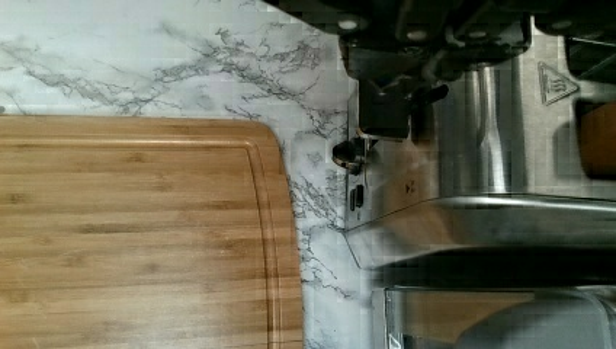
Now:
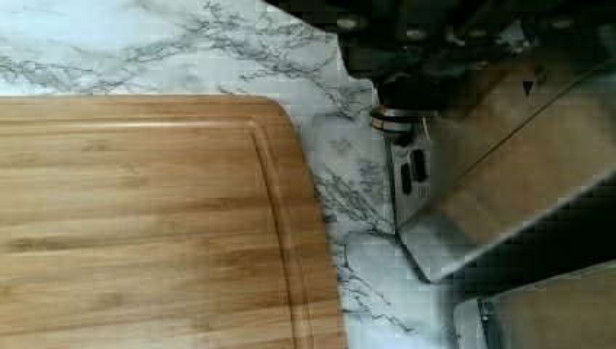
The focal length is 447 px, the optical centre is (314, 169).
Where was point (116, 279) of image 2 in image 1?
[151, 255]
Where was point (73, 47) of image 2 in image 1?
[113, 67]
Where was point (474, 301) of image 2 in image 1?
[382, 290]
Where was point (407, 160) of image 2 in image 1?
[355, 187]
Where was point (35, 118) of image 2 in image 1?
[91, 134]
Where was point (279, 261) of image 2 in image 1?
[261, 247]
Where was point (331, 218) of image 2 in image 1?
[302, 215]
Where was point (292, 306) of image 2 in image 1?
[268, 278]
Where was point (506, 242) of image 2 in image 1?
[399, 263]
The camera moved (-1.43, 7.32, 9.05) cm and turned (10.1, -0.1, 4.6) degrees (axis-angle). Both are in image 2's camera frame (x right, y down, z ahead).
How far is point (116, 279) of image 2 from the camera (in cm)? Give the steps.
In image 1: (151, 255)
Lens distortion: small
With the camera's turn undone = (151, 255) rotated by (-10.1, 0.1, -4.6) degrees = (154, 354)
Disparity in y = 354 − 279 = 75 px
Pixels from centre = 354 − 169 = 185 px
Depth = (focal length × move down − pixels from centre × move ahead) / disparity = (447 × 7.32 − 185 × 9.05) / 75 = (3272.04 − 1674.25) / 75 = 1597.79 / 75 = 21.3 cm
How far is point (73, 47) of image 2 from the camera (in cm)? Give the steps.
In image 1: (113, 67)
Lens distortion: small
With the camera's turn undone = (113, 67) rotated by (-10.1, 0.1, -4.6) degrees = (114, 163)
Disparity in y = 163 − 47 = 116 px
Pixels from centre = 163 − 169 = -6 px
Depth = (focal length × move down − pixels from centre × move ahead) / disparity = (447 × 7.32 − (-6) × 9.05) / 116 = (3272.04 − (-54.3)) / 116 = 3326.34 / 116 = 28.7 cm
